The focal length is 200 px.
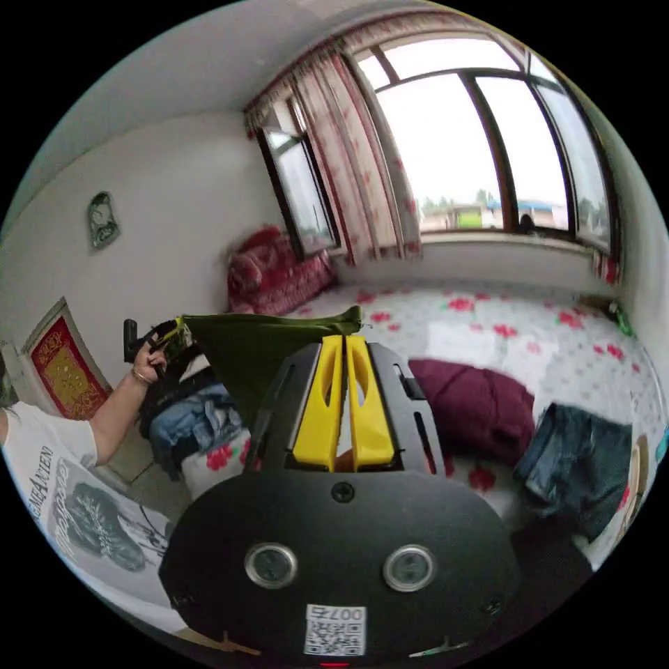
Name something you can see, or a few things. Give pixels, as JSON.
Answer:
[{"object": "dark green fabric vest", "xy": [258, 341]}]

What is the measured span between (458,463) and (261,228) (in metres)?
2.094

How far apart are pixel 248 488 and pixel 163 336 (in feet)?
5.091

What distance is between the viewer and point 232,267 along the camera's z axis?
5.113ft

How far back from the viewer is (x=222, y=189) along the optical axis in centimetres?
138.8

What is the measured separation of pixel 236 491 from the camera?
0.140 ft

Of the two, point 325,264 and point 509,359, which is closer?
point 509,359

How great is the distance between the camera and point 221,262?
1620mm

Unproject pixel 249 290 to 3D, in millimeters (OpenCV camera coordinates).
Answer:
(-702, -437, 1554)

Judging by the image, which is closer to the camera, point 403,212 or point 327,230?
point 403,212

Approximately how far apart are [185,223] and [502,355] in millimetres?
2431

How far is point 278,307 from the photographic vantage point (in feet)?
5.431

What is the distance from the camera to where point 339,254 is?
6.194 feet

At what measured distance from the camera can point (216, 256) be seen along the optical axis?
1.571 meters

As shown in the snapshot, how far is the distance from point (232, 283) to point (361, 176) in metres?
1.468

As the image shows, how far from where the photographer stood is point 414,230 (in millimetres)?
1288

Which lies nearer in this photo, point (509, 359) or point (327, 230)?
point (509, 359)

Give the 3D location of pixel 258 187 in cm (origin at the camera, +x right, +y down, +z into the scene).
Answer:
(-77.3, -161.6, 160.8)
